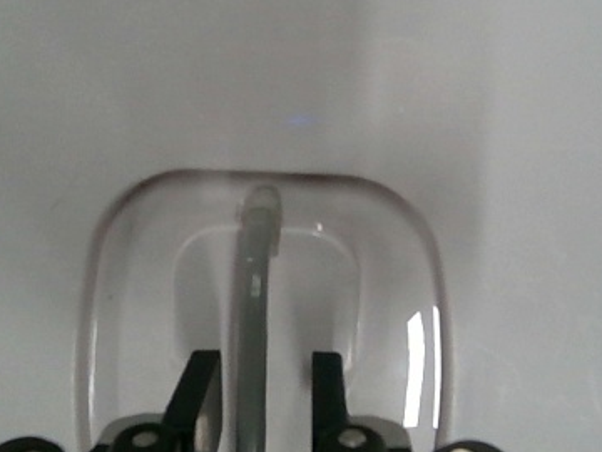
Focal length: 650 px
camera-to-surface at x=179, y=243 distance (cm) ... 16.6
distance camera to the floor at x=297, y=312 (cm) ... Not in this picture
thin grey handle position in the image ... x=255, y=330
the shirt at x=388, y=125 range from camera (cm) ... Not found
